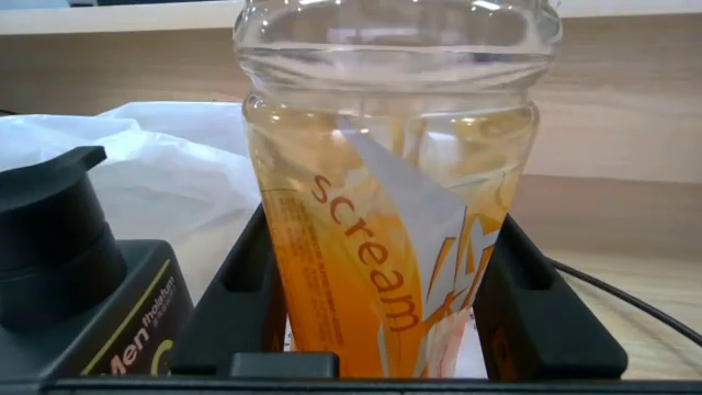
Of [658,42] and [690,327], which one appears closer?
[690,327]

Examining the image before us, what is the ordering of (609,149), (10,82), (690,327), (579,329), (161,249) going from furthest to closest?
1. (10,82)
2. (609,149)
3. (690,327)
4. (161,249)
5. (579,329)

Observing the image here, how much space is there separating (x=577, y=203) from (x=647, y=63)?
0.130 metres

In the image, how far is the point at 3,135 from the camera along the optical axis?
4.87 inches

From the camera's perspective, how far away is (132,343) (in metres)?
0.103

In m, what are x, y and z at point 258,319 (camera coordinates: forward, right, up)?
(0.072, -0.019, -0.025)

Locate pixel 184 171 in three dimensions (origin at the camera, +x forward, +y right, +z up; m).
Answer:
(0.180, -0.084, 0.013)

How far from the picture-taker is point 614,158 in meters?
0.342

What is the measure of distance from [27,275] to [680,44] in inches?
16.71

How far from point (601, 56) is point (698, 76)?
78mm

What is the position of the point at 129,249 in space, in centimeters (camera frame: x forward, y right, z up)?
(12.2, -7.6, -1.8)

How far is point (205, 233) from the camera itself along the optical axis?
199mm

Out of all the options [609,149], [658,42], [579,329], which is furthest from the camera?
[609,149]

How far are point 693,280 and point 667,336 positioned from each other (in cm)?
6.6

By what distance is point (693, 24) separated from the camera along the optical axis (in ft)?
0.919

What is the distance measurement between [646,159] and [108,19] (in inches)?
19.41

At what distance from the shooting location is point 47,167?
9.3 centimetres

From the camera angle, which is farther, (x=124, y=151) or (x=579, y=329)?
(x=124, y=151)

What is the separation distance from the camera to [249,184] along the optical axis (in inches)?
7.91

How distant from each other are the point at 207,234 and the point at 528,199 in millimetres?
275

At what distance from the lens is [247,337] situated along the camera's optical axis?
0.223 feet

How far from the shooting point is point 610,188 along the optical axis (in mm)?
334

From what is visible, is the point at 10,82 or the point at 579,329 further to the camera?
the point at 10,82
